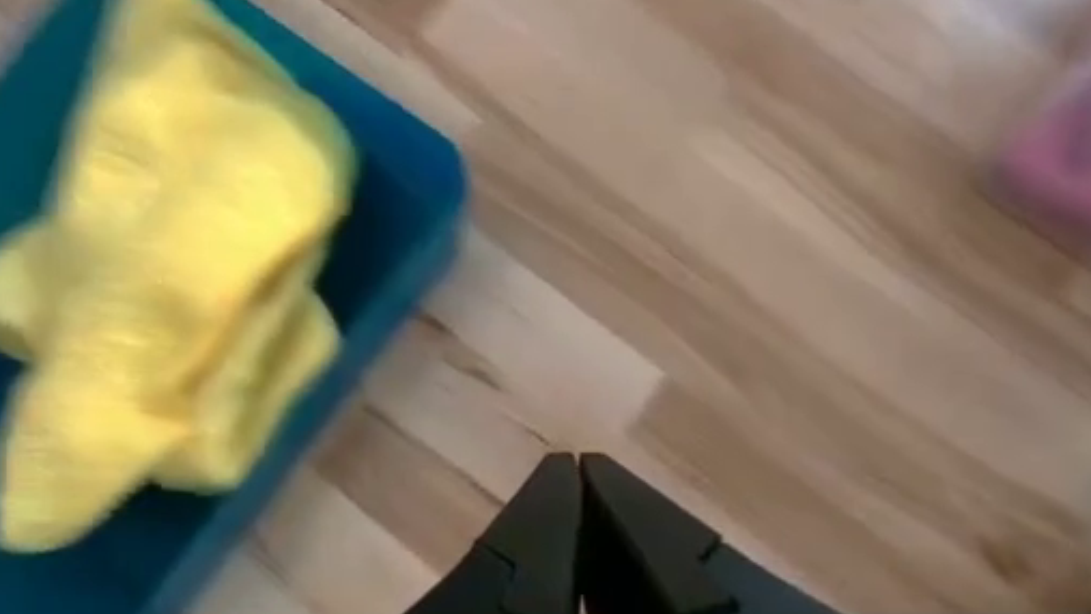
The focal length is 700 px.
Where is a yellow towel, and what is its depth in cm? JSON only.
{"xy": [145, 294], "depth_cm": 23.6}
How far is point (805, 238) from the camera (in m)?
0.314
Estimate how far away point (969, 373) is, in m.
0.302
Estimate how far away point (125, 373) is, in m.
0.239
